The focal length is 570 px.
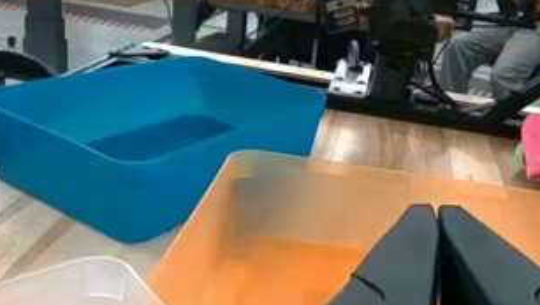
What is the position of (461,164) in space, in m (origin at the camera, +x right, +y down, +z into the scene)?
(0.220, 0.015, 0.629)

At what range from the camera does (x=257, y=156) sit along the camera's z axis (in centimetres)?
43.7

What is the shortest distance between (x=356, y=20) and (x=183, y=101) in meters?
0.22

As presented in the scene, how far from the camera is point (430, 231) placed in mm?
88

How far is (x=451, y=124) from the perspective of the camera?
743mm

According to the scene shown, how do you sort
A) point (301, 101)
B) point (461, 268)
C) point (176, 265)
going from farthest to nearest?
point (301, 101)
point (176, 265)
point (461, 268)

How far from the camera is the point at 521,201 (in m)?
0.42

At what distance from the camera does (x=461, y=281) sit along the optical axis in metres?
0.08

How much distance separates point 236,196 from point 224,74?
0.827ft

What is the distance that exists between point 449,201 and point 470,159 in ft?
0.81

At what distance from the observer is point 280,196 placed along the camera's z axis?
1.470 ft

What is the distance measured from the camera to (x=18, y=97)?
53.0 cm

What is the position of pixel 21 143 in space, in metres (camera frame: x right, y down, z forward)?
(-0.181, -0.007, 0.473)

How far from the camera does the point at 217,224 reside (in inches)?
16.23

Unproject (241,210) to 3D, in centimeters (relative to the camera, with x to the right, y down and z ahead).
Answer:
(-1.9, 4.4, 45.1)

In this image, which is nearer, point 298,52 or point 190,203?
point 190,203

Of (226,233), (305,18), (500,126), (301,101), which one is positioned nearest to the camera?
(226,233)

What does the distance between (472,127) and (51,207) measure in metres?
0.51

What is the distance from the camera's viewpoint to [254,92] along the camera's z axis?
638 mm

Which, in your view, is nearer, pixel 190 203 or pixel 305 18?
pixel 190 203

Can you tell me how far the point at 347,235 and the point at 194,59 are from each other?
322 mm

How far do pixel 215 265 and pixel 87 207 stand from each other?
109 millimetres

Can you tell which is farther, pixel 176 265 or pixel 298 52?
pixel 298 52
